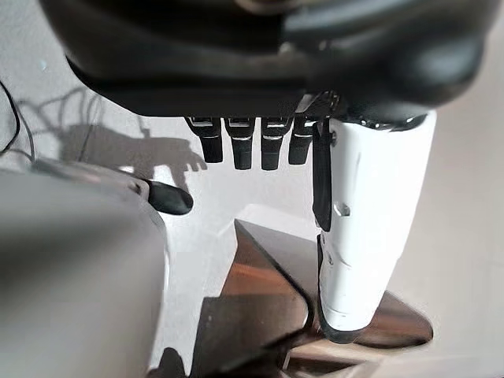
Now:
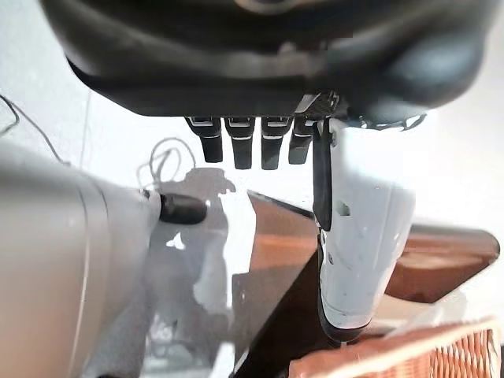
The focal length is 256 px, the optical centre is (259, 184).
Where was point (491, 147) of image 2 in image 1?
[447, 211]
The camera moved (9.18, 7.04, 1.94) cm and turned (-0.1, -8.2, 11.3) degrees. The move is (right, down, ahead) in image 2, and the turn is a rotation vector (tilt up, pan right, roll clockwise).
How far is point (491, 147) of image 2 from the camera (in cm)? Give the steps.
Same point in image 1: (447, 211)
Lens distortion: small
Without the rotation = (447, 211) rotated by (0.1, 8.2, -11.3) degrees = (512, 168)
Parallax in x = 512 - 491 = 21 px
Pixels from centre = 512 - 259 = 253 px
Depth = (focal length * move right - pixels from centre * move ahead) / parallax = (256 * 9.18 - 253 * 1.94) / 21 = (2350.08 - 490.82) / 21 = 1859.26 / 21 = 88.5 cm
